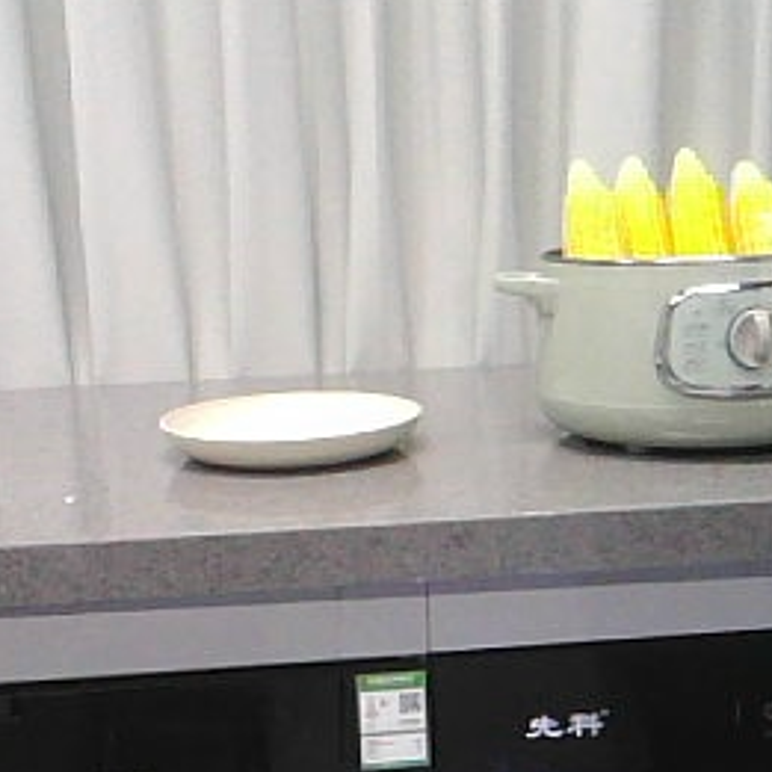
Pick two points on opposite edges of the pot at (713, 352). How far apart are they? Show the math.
Physical size ≈ 12.6 cm
Edges: (707, 259), (720, 445)
Size in pixels = √((720 − 707)² + (445 − 259)²) = 186 px
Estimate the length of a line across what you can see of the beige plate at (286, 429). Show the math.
Physical size ≈ 17.7 cm
Edges: (173, 438), (415, 420)
Size in pixels = √((415 − 173)² + (438 − 420)²) = 243 px
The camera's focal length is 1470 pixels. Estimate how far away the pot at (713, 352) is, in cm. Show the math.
Depth = focal length × physical size / size in pixels = 1470 × 12.6 / 186 = 99.6 cm
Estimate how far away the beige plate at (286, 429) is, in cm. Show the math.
Depth = focal length × physical size / size in pixels = 1470 × 17.7 / 243 = 107.1 cm
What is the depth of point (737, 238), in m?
1.080
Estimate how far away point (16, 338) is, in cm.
145.7
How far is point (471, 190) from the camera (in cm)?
147.2
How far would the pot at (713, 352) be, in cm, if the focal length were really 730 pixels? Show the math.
Depth = focal length × physical size / size in pixels = 730 × 12.6 / 186 = 49.5 cm
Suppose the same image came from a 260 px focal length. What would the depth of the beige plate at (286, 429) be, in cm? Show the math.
Depth = focal length × physical size / size in pixels = 260 × 17.7 / 243 = 18.9 cm
